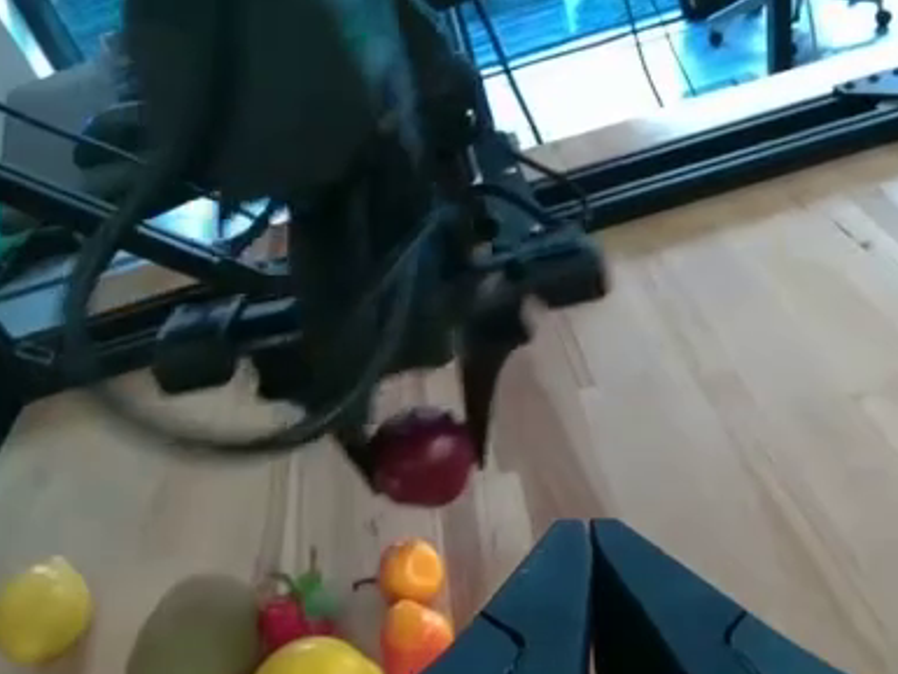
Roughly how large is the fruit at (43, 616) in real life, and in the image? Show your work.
Physical size ~ 4.3 cm
Opposite edges: (8, 581), (71, 643)
Apparent size = sqrt((71 - 8)**2 + (643 - 581)**2) = 88 px
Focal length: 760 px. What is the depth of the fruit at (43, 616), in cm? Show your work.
Distance = focal length * physical size / apparent size = 760 * 4.3 / 88 = 37.1 cm
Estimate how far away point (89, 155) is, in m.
0.749
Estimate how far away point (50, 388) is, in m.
0.573
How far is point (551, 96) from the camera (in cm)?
305.1
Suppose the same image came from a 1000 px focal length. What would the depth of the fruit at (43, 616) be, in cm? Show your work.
Distance = focal length * physical size / apparent size = 1000 * 4.3 / 88 = 48.9 cm
